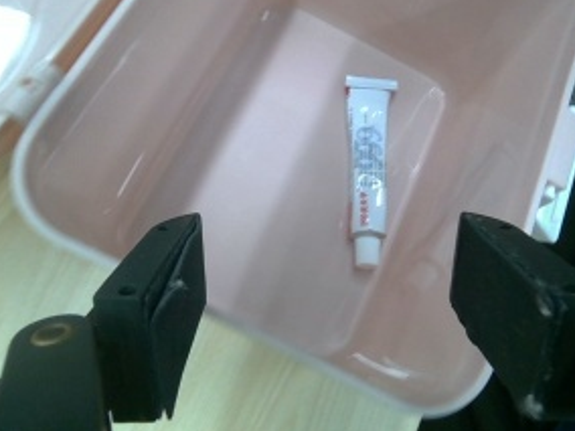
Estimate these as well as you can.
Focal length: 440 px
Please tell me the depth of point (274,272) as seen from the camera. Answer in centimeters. 25.4 centimeters
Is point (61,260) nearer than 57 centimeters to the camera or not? yes
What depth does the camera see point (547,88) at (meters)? 0.182 meters
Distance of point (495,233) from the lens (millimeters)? 89 millimeters
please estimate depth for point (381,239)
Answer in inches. 10.5 inches
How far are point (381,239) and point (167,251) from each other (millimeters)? 201 millimeters
